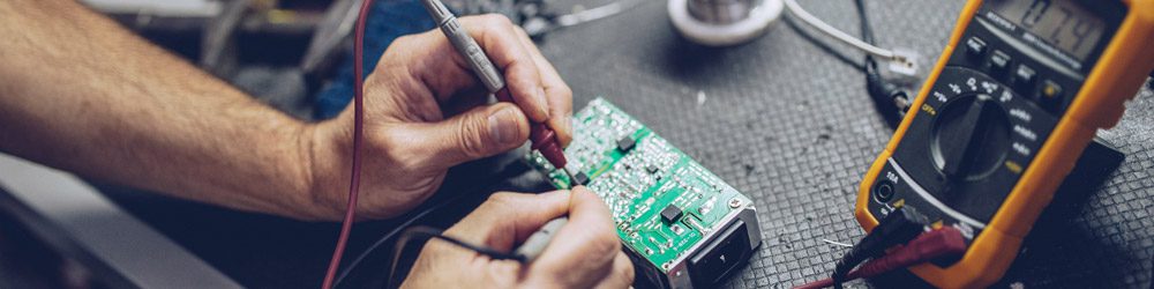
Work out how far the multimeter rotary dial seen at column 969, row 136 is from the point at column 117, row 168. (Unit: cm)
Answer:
45.0 centimeters
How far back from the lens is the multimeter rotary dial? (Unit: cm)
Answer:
45.4 centimeters
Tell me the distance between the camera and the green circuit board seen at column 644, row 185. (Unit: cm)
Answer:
52.5 centimeters
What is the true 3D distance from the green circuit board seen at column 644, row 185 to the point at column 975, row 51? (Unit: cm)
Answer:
16.6 centimeters
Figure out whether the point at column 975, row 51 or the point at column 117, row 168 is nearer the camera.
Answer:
the point at column 975, row 51
